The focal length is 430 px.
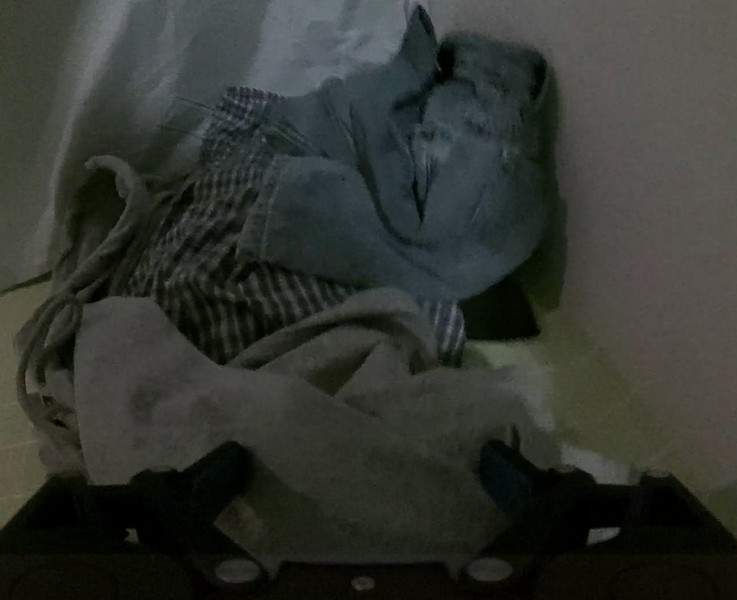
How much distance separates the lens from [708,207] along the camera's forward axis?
156 millimetres

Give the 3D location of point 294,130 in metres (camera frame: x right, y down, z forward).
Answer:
(-0.059, -0.139, 0.326)

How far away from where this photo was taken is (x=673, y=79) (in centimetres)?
15.1

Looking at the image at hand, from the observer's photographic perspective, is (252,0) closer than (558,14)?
No

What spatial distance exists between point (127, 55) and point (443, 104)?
0.28 metres

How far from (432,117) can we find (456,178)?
0.05 metres

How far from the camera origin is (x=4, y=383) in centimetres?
27.1

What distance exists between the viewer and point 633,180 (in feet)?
0.68

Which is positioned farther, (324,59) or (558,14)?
(324,59)

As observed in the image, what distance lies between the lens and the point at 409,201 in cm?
24.5

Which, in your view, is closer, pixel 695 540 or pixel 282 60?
pixel 695 540

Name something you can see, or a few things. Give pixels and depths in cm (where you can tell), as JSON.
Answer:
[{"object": "grey garment", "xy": [265, 402]}, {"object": "pale wall", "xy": [674, 171], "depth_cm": 17.3}, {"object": "checked shirt", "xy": [220, 241], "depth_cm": 24.5}]

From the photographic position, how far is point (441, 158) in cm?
23.9

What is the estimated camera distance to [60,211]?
34.7 cm

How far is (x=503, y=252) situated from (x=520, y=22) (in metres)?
0.18

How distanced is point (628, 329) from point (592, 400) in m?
0.05

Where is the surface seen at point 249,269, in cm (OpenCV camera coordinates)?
(-6.5, -1.8, 22.8)

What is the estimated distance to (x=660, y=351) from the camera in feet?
0.70
